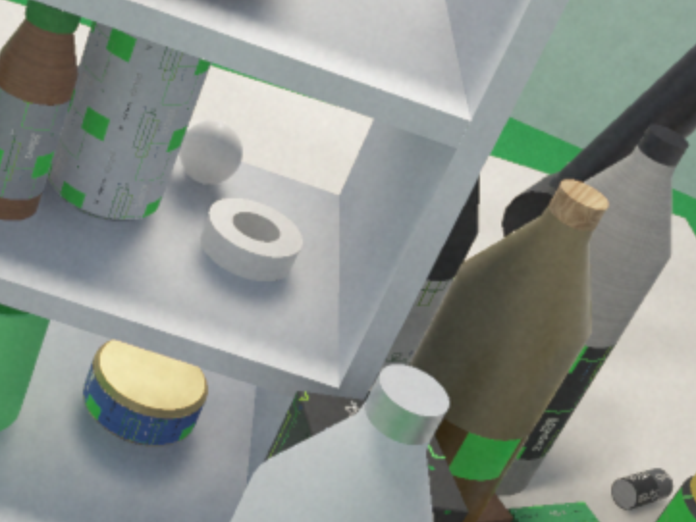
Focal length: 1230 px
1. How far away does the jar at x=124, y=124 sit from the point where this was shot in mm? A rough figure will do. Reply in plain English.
The jar at x=124, y=124 lies at roughly 694 mm from the camera.
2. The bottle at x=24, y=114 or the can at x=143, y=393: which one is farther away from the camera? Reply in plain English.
Of the pair the bottle at x=24, y=114 and the can at x=143, y=393, the one farther out is the can.
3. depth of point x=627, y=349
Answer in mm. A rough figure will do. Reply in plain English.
The image puts point x=627, y=349 at a depth of 1268 mm.
